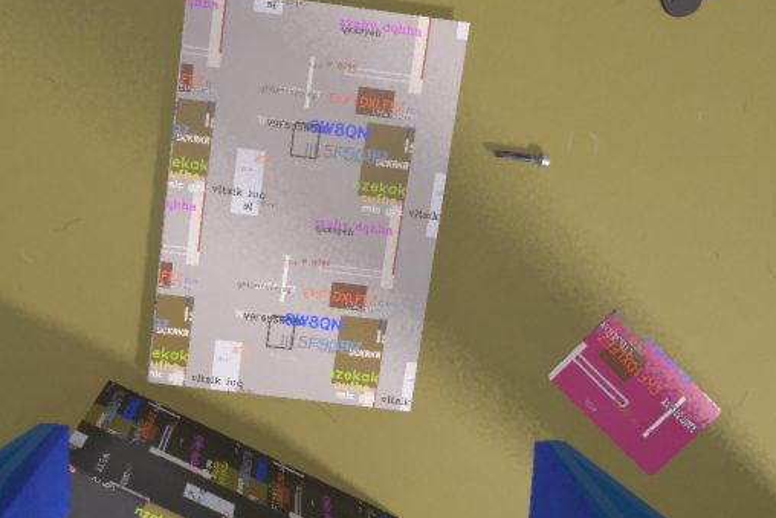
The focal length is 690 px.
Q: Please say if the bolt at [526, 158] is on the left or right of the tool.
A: right
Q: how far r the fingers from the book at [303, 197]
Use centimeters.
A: 24.3cm
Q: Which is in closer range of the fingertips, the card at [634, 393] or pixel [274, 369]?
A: pixel [274, 369]
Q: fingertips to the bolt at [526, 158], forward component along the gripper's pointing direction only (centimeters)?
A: 24.9cm
